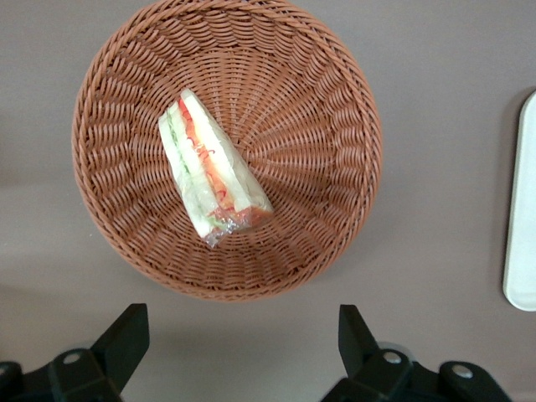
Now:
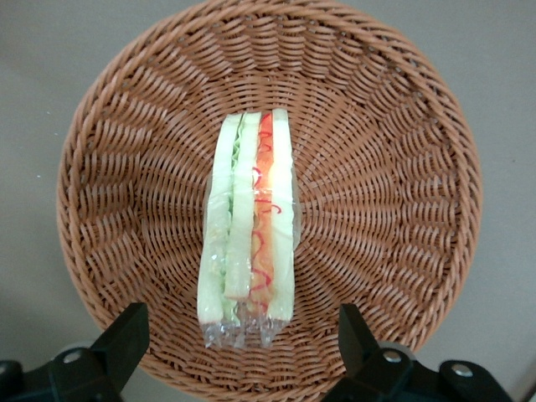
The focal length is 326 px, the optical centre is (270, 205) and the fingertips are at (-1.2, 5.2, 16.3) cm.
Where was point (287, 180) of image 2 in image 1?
[210, 130]
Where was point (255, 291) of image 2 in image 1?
[220, 203]
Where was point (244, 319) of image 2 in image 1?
[223, 221]
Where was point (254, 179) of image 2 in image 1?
[191, 144]
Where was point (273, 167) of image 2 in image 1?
[196, 129]
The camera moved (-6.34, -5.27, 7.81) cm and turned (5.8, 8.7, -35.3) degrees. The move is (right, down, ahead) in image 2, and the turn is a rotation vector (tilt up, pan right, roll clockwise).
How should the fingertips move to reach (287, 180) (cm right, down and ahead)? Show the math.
In image 1: (210, 130)
Lens distortion: small
Corrected for the turn = (210, 130) rotated by (-5.8, -8.7, 35.3) degrees = (208, 125)
Disparity in x = 208 - 287 = -79 px
Pixels from centre = 208 - 270 = -62 px
Depth = (focal length * move right - pixels from centre * move ahead) / disparity = (326 * (-6.34) - (-62) * 7.81) / (-79) = (-2066.84 - (-484.22)) / (-79) = -1582.62 / (-79) = 20.0 cm
Right of the camera = (x - centre x) * depth / focal length = (287 - 270) * 20.0 / 326 = 1.0 cm
Down from the camera = (y - centre y) * depth / focal length = (180 - 205) * 20.0 / 326 = -1.5 cm
From the fingertips = (right, down, depth) - fingertips = (1.0, -1.5, 20.0) - (-1.2, 5.2, 16.3) = (2.2, -6.7, 3.7) cm
Between the fingers? no
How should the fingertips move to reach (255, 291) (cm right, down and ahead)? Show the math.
In image 1: (220, 203)
Lens distortion: small
Corrected for the turn = (220, 203) rotated by (-5.8, -8.7, 35.3) degrees = (172, 190)
Disparity in y = 190 - 291 = -101 px
Pixels from centre = 190 - 205 = -15 px
Depth = (focal length * move down - pixels from centre * move ahead) / disparity = (326 * (-5.27) - (-15) * 7.81) / (-101) = (-1718.02 - (-117.15)) / (-101) = -1600.87 / (-101) = 15.9 cm
Right of the camera = (x - centre x) * depth / focal length = (255 - 270) * 15.9 / 326 = -0.7 cm
Down from the camera = (y - centre y) * depth / focal length = (291 - 205) * 15.9 / 326 = 4.2 cm
From the fingertips = (right, down, depth) - fingertips = (-0.7, 4.2, 15.9) - (-1.2, 5.2, 16.3) = (0.5, -1.0, -0.4) cm
Between the fingers? maybe
